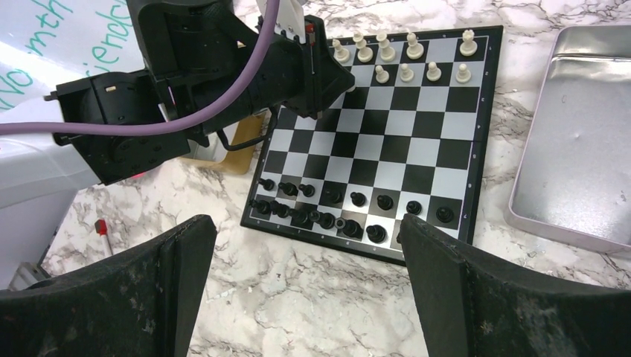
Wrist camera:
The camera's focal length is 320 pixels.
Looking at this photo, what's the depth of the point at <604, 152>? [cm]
29.9 cm
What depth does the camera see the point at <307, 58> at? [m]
0.301 m
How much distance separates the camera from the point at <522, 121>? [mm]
338 mm
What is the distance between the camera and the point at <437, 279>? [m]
0.103 m
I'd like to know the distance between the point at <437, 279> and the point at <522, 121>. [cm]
30.9 cm
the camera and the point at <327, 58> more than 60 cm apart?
no
